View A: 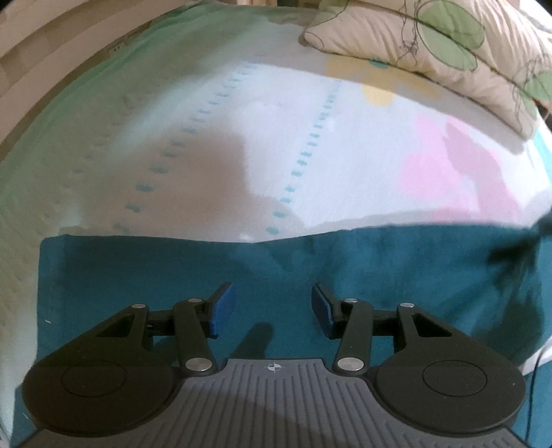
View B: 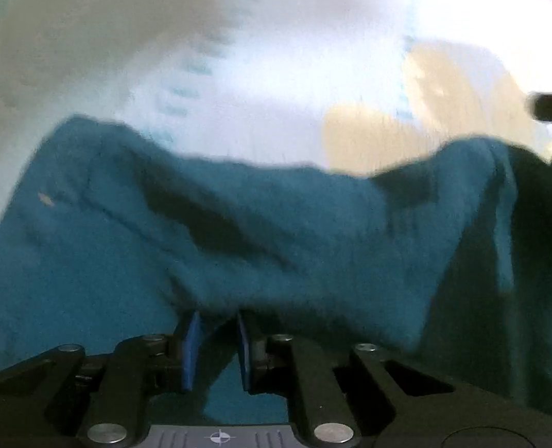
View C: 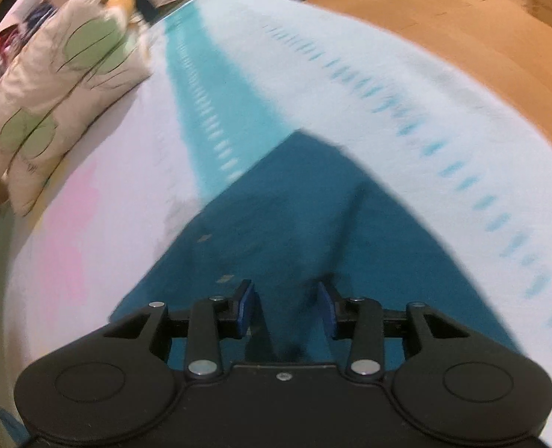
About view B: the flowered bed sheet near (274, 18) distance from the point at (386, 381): 33 centimetres
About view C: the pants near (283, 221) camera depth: 19 centimetres
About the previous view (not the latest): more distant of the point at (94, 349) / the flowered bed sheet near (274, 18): The flowered bed sheet near (274, 18)
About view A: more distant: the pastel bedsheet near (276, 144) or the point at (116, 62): The point at (116, 62)
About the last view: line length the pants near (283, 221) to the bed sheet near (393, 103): 14 centimetres
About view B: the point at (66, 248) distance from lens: 15 centimetres
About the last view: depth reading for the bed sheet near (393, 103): 20 centimetres
